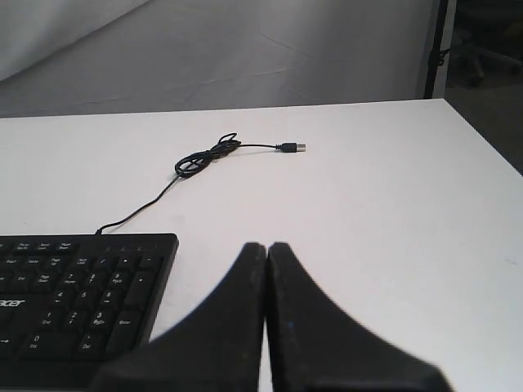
- the keyboard at (78, 286) depth along approach from the fingertips: 17.9 centimeters
